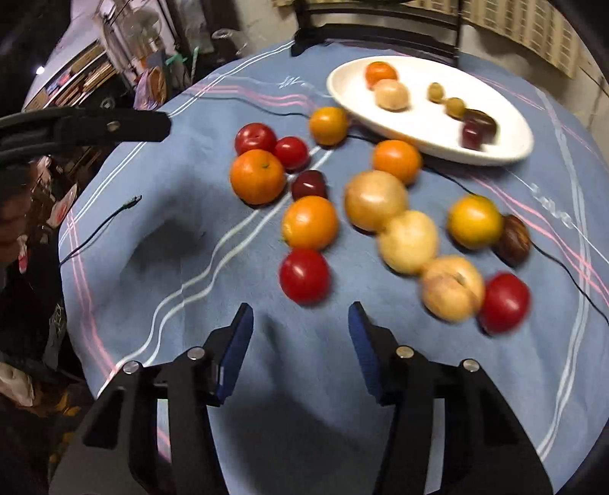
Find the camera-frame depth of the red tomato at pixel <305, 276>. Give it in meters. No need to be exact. Close to 0.13 meters.
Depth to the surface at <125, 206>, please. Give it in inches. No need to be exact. Looks like 9 inches.
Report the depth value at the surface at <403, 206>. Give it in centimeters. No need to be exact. 14 centimeters, roughly.
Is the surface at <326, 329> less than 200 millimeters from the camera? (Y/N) Y
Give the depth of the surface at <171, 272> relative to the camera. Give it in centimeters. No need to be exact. It's roughly 17 centimeters from the lens.
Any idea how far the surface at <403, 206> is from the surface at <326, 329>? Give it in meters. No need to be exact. Looks like 0.09 meters.
